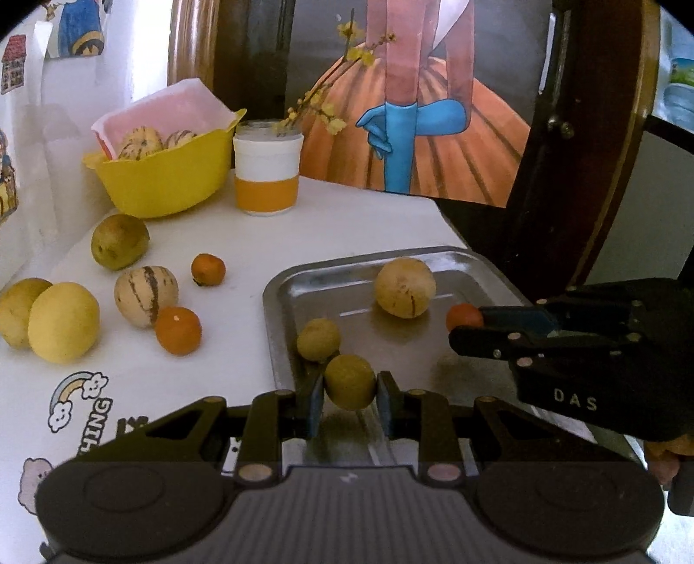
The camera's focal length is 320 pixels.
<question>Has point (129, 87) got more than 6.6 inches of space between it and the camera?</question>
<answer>yes</answer>
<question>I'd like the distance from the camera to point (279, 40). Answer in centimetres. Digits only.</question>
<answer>49.1</answer>
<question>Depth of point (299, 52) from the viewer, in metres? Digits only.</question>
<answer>0.509</answer>
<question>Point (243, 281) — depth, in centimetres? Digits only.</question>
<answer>26.3</answer>
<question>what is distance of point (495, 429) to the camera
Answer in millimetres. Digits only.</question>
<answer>74</answer>
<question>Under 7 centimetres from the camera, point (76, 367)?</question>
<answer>no</answer>
